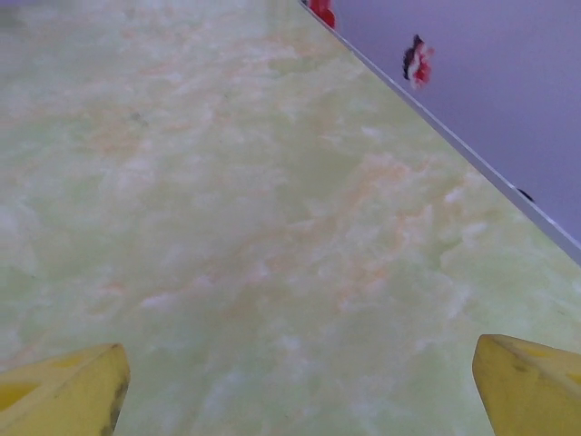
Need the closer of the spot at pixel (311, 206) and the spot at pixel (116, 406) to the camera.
spot at pixel (116, 406)
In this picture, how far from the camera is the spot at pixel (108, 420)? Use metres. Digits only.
0.086
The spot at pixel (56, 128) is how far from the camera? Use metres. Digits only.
0.241
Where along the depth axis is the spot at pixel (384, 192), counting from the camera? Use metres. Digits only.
0.215
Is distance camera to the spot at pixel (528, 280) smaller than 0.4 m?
yes
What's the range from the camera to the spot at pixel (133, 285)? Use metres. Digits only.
0.176
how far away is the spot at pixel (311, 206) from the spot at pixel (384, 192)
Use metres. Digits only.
0.046
